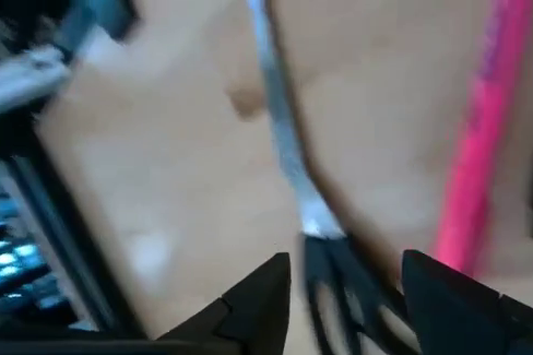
<question>If the pink pen at column 484, row 142 were mistakenly moved to exactly where the scissors at column 287, row 164 is, would it shift to the left or right?</question>
<answer>left</answer>
<question>Suppose the scissors at column 287, row 164 leans over sideways onto the pink pen at column 484, row 142. Which side of the scissors at column 287, row 164 should be propped, right or left, camera's view?</question>
<answer>right</answer>
<question>If a portrait-mode effect kept the foreground crisp and blurred the background, which of the pink pen at column 484, row 142 or the scissors at column 287, row 164 would end up sharper?</question>
<answer>the pink pen</answer>
<question>Suppose a leash fixed at the camera lets a toy go as far as the scissors at column 287, row 164 at most. Could the toy get to the pink pen at column 484, row 142?</question>
<answer>yes</answer>
